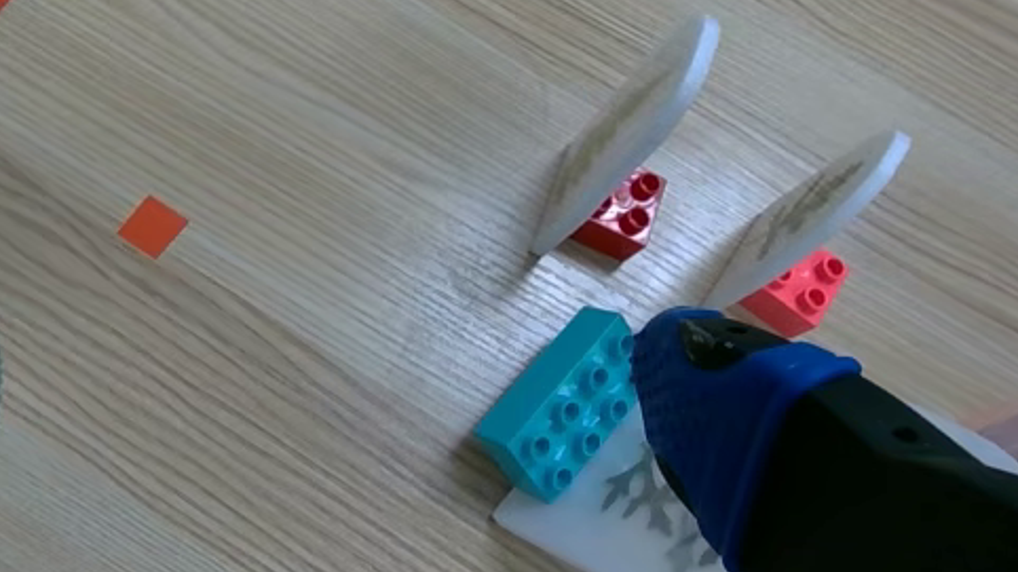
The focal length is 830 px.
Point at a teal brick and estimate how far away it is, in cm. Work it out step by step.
Position in the image: (560, 410)
Endpoints: (505, 476), (631, 331)
Apparent span = sqrt((631 - 505)^2 + (476 - 331)^2) = 192 px
Actual span: about 6.8 cm
Depth = focal length * actual span / apparent span = 830 * 6.8 / 192 = 29.4 cm
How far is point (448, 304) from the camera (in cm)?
32.6
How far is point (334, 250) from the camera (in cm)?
32.7
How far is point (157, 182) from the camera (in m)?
0.33
